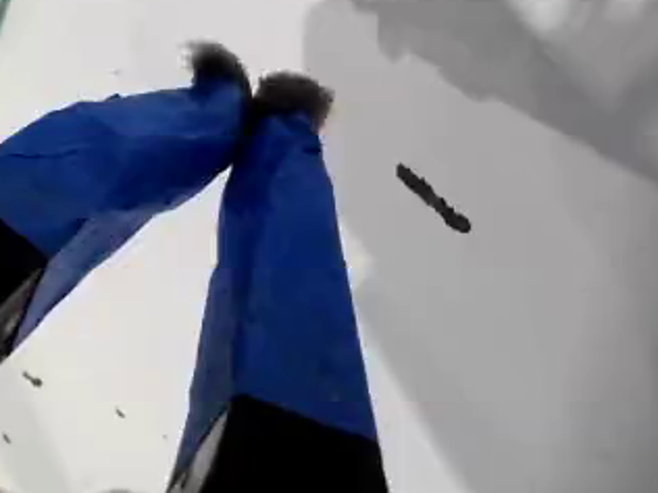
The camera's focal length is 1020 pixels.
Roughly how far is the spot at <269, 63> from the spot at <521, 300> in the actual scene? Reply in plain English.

It's about 6.5 centimeters.

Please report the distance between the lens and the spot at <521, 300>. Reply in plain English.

Maybe 16.6 centimeters.

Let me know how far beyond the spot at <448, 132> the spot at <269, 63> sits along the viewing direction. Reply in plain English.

Just about 2.5 centimeters.

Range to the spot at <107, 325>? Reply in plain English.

The spot at <107, 325> sits about 25.8 centimeters away.

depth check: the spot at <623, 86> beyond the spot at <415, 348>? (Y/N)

N

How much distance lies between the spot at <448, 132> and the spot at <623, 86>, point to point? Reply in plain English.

Best guess: 3.1 centimeters.

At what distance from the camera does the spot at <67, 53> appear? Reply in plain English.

Roughly 23.9 centimeters from the viewpoint.

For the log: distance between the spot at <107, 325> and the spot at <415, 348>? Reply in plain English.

I'd say 10.3 centimeters.

